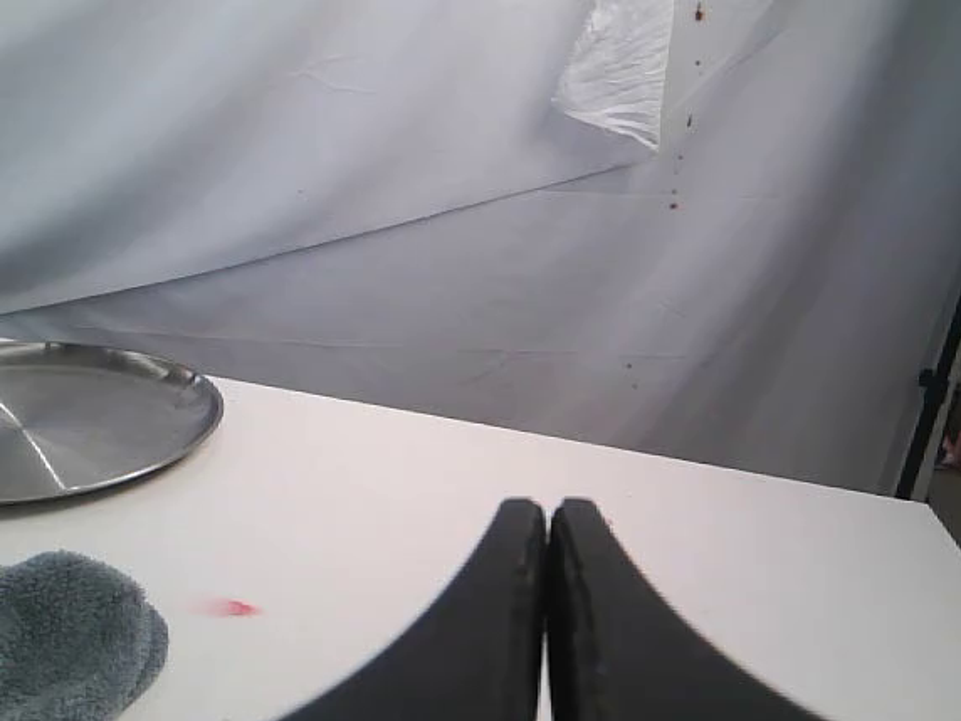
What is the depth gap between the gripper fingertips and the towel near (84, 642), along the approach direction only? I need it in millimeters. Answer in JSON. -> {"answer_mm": 216}
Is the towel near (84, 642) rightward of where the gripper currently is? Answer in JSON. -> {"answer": false}
